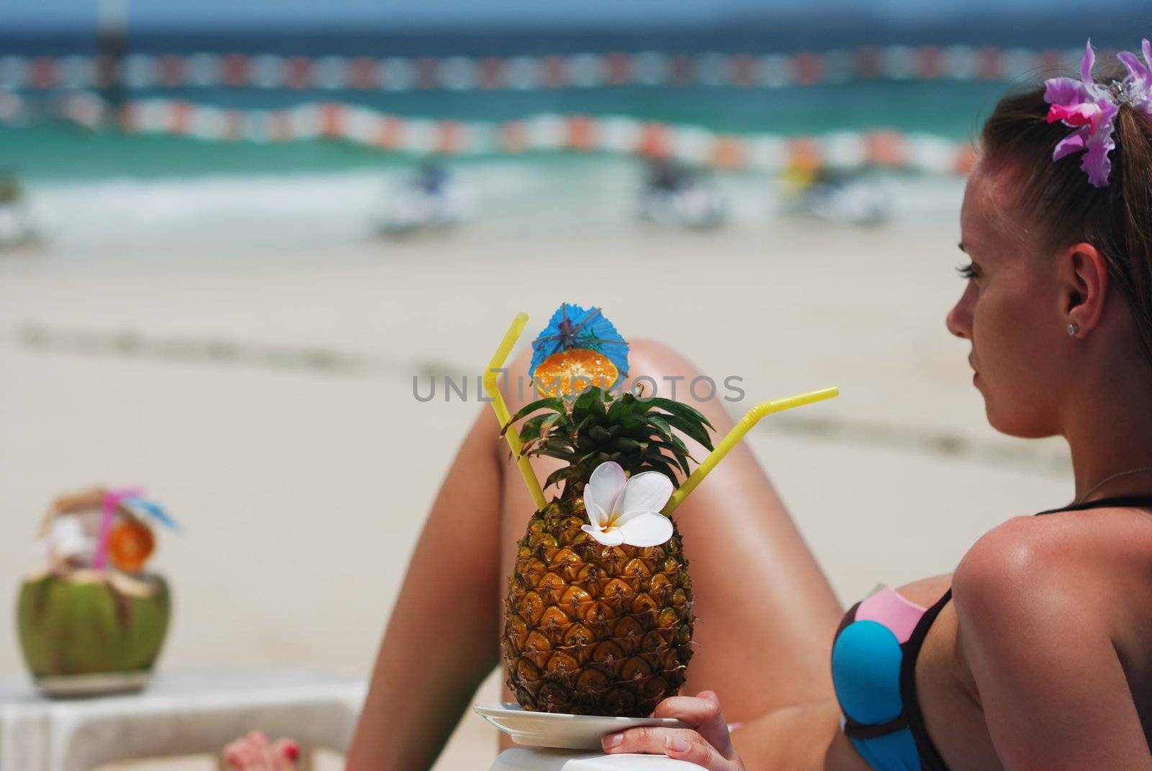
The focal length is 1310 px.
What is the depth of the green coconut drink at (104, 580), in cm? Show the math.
Endpoints: (95, 488), (95, 695)
Physical span ≈ 38.8 cm
Span in the image = 695 − 488 = 207 px
Depth = focal length × physical span ÷ span in the image = 1310 × 38.8 ÷ 207 = 245.5 cm
